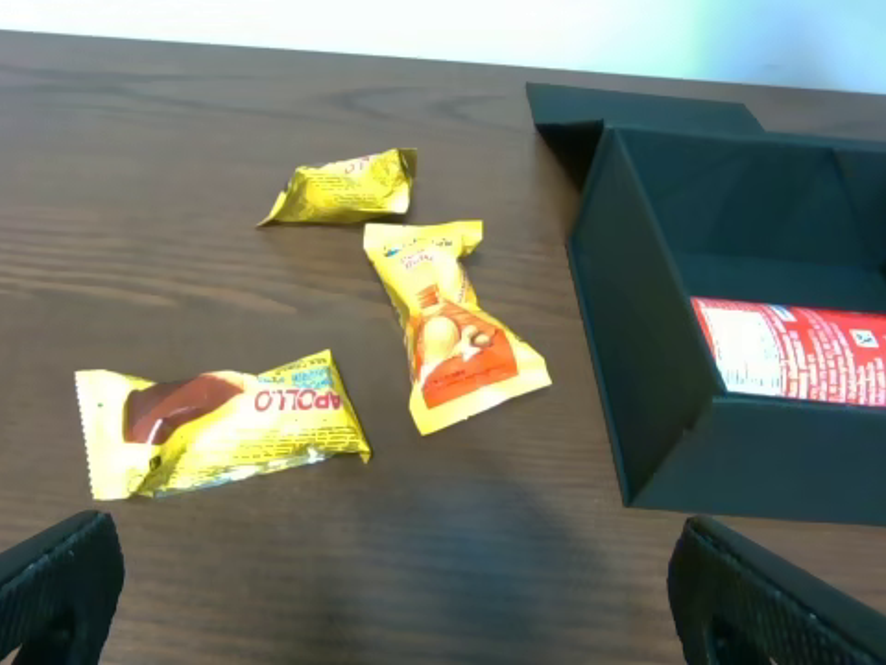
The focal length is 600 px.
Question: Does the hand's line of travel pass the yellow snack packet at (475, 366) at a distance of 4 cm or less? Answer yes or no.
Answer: No.

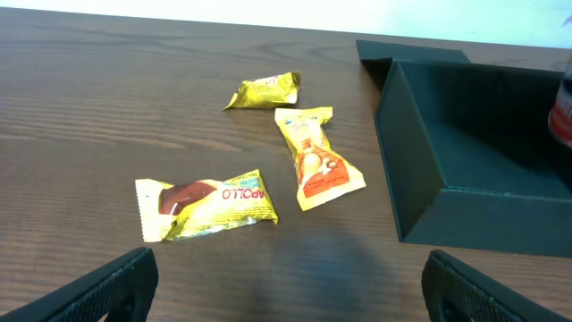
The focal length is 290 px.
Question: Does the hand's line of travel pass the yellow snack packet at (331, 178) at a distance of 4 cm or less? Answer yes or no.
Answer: No.

